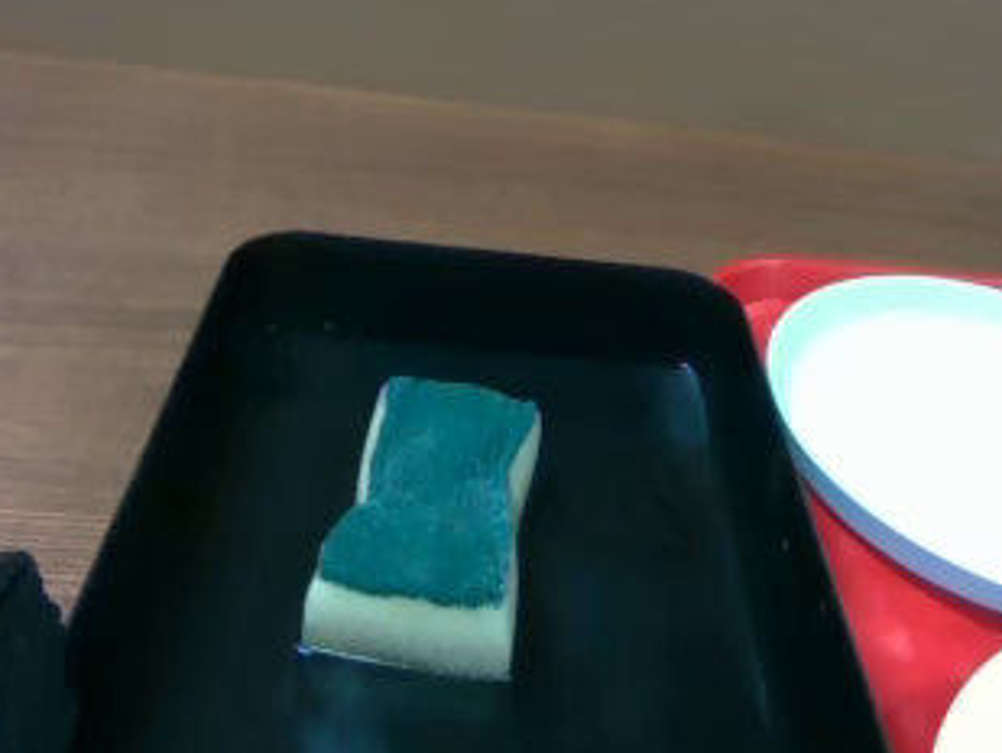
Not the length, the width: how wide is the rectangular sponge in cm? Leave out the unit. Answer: 4.6
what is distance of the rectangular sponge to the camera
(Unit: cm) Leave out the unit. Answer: 26.9
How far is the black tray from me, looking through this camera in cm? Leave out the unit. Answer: 28.3
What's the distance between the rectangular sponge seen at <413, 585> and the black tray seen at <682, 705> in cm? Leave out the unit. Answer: 8.1
